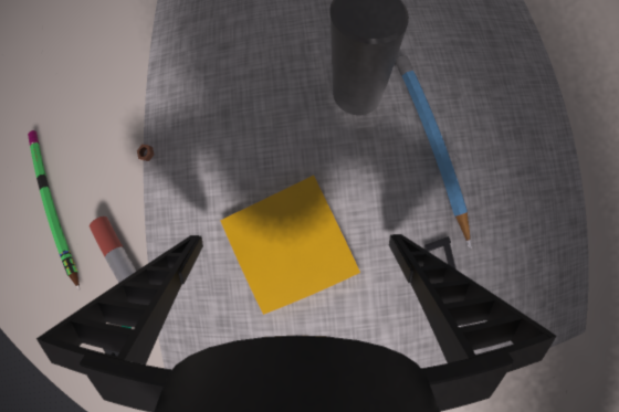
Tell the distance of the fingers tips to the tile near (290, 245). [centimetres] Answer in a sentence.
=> From the end effector fingertips to the tile near (290, 245) it is 1.1 centimetres.
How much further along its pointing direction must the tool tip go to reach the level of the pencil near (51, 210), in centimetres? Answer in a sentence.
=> Depth-wise, along the approach, the pencil near (51, 210) lies in front of the fingers by 3.3 centimetres.
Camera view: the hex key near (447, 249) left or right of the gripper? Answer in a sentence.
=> For alignment with the hex key near (447, 249), the direction of travel is right.
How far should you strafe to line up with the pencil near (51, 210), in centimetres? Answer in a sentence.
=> Taken left-right from the claw, the pencil near (51, 210) is located 18.2 centimetres to the left.
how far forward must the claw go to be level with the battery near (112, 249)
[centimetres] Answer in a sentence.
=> The approach depth from the fingertips to the battery near (112, 249) is about 1.0 centimetres.
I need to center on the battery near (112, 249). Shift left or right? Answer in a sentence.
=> In the photo, the battery near (112, 249) is found to the left of the gripper.
